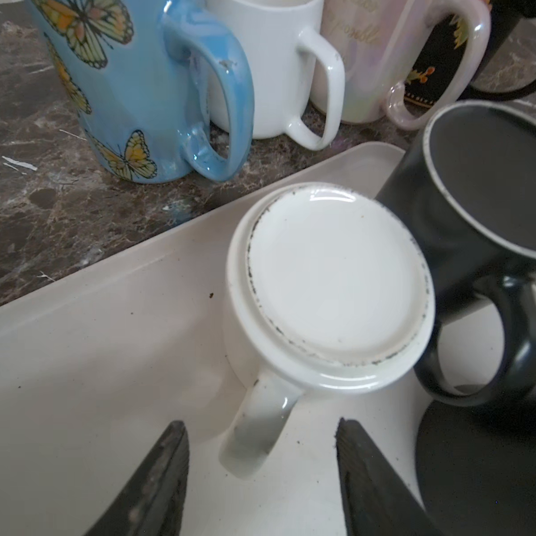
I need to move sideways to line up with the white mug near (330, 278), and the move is 2.5cm to the right.
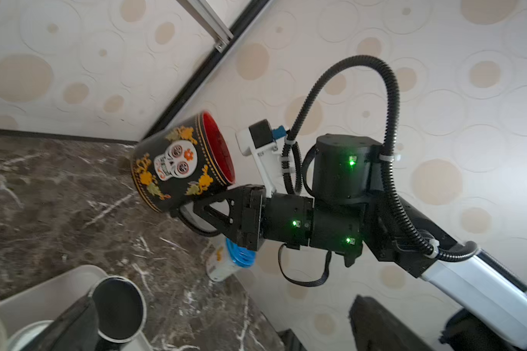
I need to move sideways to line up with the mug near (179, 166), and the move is 5.2cm to the left.
